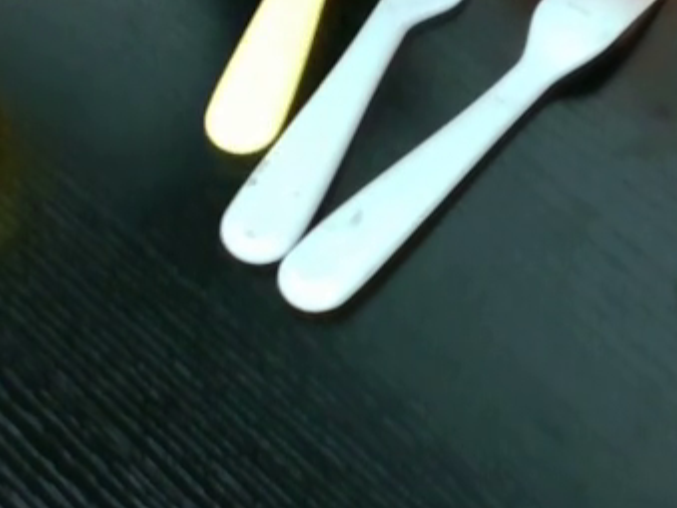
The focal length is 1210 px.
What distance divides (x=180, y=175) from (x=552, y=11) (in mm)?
122

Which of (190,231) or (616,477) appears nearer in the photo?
(616,477)

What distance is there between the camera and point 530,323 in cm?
32.7

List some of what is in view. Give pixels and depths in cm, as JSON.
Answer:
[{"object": "knife", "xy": [374, 65], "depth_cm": 36.8}]

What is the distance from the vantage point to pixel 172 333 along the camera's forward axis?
33.0 cm

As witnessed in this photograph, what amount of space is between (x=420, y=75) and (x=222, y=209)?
73mm

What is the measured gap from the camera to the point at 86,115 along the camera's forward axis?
1.202 ft

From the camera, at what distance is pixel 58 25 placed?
1.256ft

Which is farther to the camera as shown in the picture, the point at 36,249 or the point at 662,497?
the point at 36,249

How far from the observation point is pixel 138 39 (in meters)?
0.38

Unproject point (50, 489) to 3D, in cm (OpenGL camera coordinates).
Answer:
(-7.3, -6.0, -31.1)

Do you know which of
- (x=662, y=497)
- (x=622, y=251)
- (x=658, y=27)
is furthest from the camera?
(x=658, y=27)

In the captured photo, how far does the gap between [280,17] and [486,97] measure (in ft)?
0.23

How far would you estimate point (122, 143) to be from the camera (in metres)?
0.36

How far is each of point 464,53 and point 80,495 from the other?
172mm

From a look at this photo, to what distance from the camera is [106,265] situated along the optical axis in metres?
0.34

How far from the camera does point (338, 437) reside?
1.029ft

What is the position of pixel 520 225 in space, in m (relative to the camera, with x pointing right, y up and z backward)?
(0.051, 0.008, -0.342)
